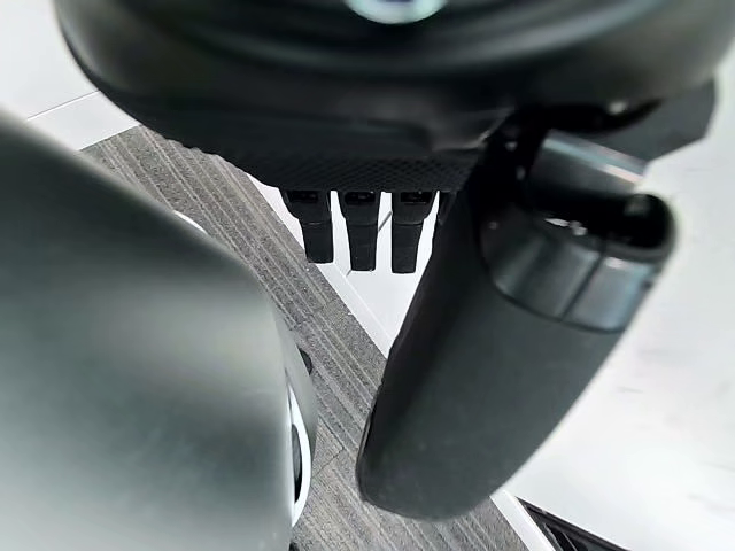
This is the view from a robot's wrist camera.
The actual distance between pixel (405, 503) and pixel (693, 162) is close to 159 millimetres.
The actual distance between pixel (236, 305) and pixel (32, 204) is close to 40 millimetres.
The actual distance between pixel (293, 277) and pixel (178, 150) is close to 305 millimetres.
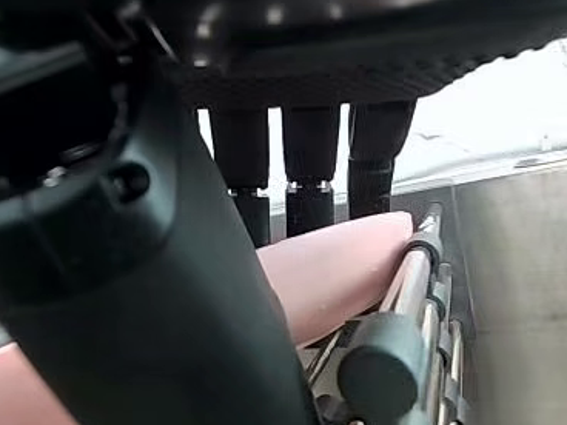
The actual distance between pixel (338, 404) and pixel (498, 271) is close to 181 millimetres.
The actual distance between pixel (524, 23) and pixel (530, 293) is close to 202 millimetres.
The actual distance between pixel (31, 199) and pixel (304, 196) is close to 111 millimetres.
